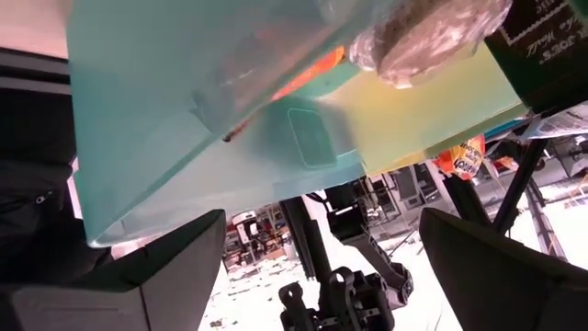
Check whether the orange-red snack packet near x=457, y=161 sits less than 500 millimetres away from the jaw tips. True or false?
True.
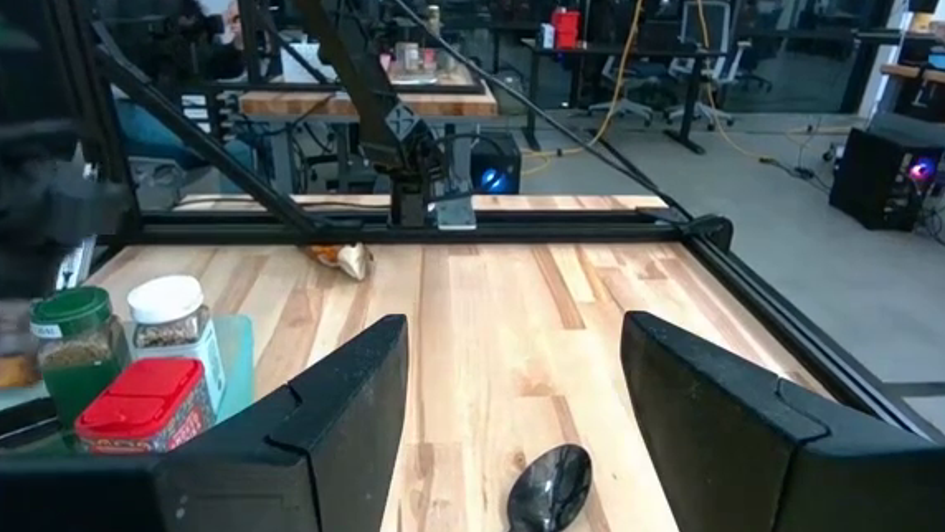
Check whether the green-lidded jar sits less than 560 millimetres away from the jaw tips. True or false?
True.
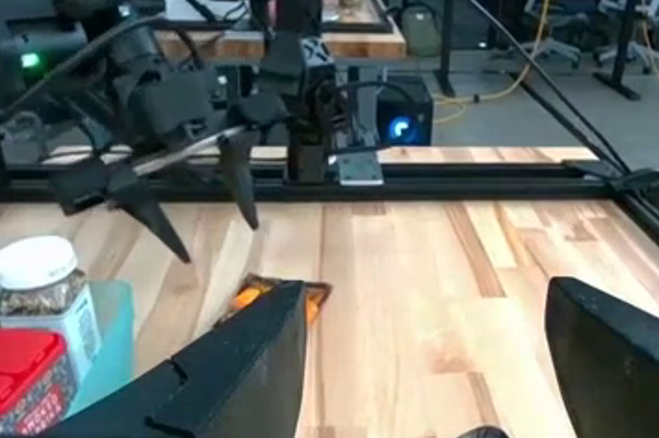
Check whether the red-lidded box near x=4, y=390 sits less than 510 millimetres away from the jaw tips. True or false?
True.
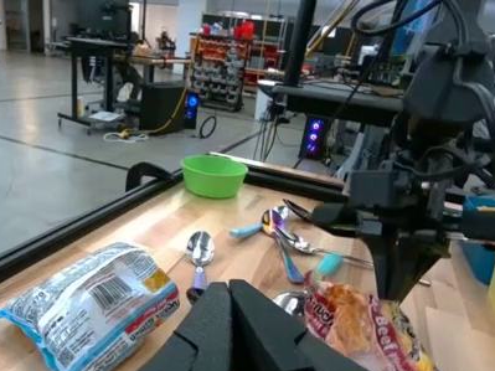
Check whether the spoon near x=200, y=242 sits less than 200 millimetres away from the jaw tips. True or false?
False.
